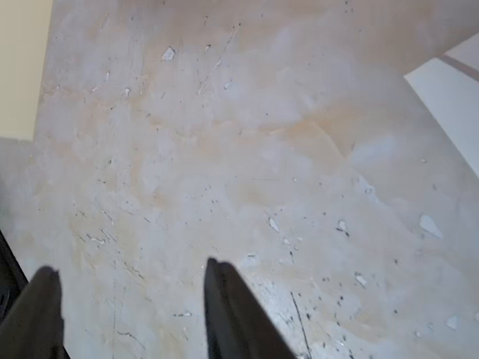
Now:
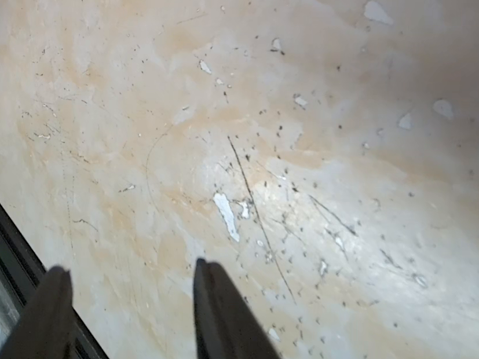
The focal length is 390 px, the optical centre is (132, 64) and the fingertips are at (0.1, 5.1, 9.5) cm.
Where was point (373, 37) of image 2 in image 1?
[427, 245]
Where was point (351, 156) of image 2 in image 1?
[404, 339]
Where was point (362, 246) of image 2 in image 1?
out of view
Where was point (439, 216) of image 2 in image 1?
out of view
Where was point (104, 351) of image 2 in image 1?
out of view
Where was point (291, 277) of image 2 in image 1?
out of view
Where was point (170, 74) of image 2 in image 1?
[239, 221]
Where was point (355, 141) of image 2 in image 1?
[408, 328]
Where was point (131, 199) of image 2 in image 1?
[186, 326]
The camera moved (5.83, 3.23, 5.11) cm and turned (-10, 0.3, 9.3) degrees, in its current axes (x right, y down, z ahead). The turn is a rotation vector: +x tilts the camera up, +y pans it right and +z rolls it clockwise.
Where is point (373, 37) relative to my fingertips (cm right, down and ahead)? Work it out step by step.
Same point in image 1: (427, 245)
Lens distortion: small, but non-square pixels can throw off triangulation
Depth by eye ≈ 14.1 cm
Right of the camera = (x − centre x) × depth / focal length = (373 − 132) × 14.1 / 390 = 8.7 cm
Down from the camera = (y − centre y) × depth / focal length = (37 − 64) × 14.1 / 390 = -1.0 cm
Offset = (right, down, depth) − fingertips = (8.7, -1.0, 14.1) − (0.1, 5.1, 9.5) = (8.6, -6.1, 4.6) cm
Between the fingers? no
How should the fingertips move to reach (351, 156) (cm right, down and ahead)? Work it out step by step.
Same point in image 1: (404, 339)
Lens distortion: small
Without the rotation = (404, 339) rotated by (10, -0.3, -9.3) degrees = (409, 206)
Disparity in x = 409 − 351 = 58 px
Pixels from centre = 409 − 132 = 277 px
Depth = (focal length × move right − pixels from centre × move ahead) / disparity = (390 × 5.83 − 277 × 5.11) / 58 = (2273.7 − 1415.47) / 58 = 858.23 / 58 = 14.8 cm
Right of the camera ≈ 8.4 cm
Down from the camera ≈ 3.2 cm
Offset = (right, down, depth) − fingertips = (8.4, 3.2, 14.8) − (0.1, 5.1, 9.5) = (8.3, -1.9, 5.3) cm
Between the fingers? no
